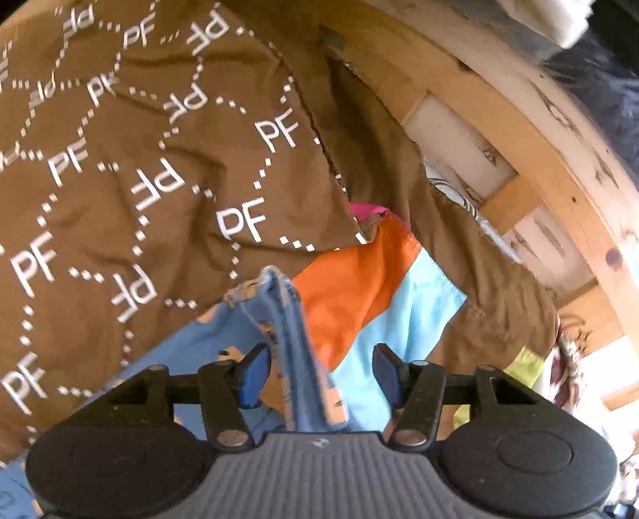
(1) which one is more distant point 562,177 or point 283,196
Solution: point 562,177
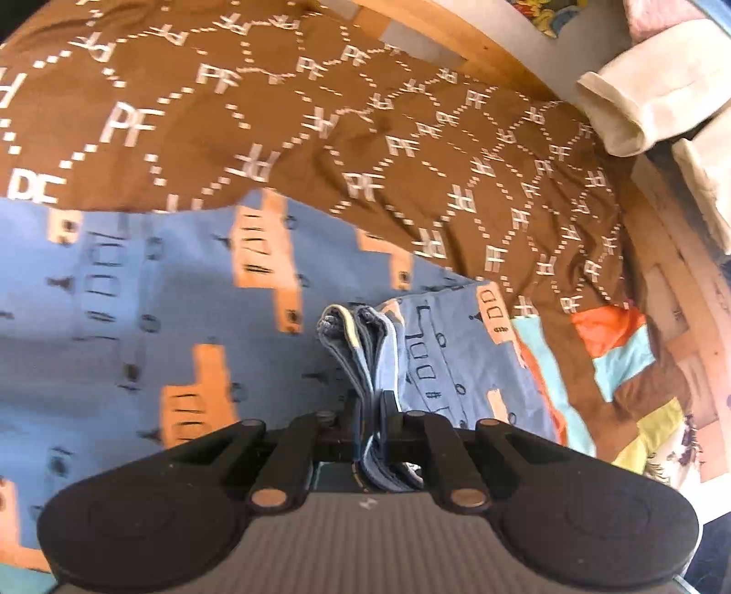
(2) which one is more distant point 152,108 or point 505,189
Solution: point 505,189
